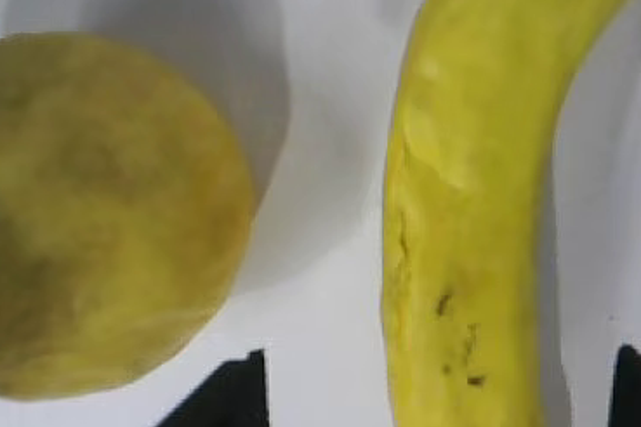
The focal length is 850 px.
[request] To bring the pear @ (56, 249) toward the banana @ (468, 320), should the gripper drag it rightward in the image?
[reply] yes
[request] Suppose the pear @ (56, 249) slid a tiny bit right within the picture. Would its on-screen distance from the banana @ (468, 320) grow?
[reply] no
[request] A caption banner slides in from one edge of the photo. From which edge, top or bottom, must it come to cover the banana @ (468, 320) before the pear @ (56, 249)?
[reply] bottom
